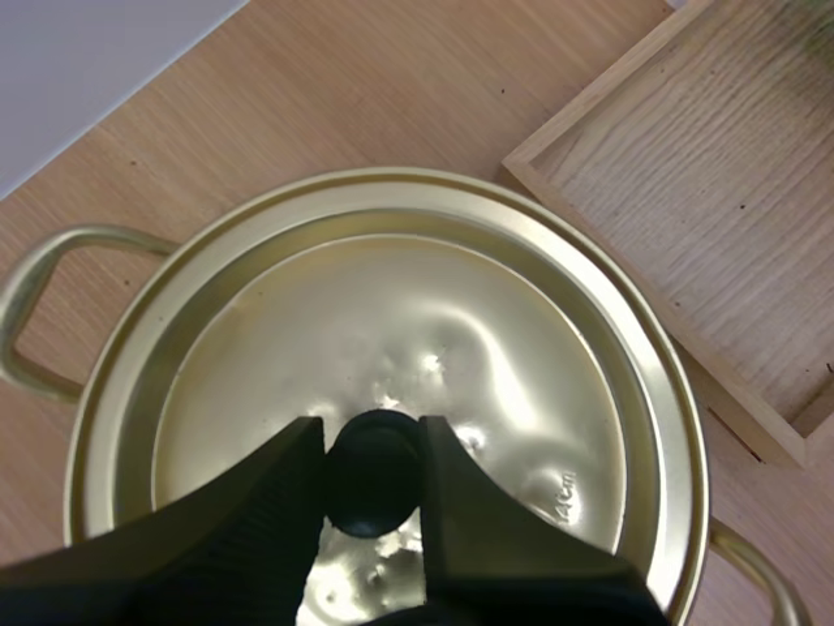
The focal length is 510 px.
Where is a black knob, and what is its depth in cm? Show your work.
Pixel: (372, 476)
Edge pixels: (373, 410), (373, 537)
Apparent size = 537 - 410 = 127 px
Real size ~ 3.0 cm
Distance from the camera = focal length * real size / apparent size = 510 * 3.0 / 127 = 12.0 cm
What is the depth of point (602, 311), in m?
0.14
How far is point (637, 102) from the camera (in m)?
0.22
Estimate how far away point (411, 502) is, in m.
0.11
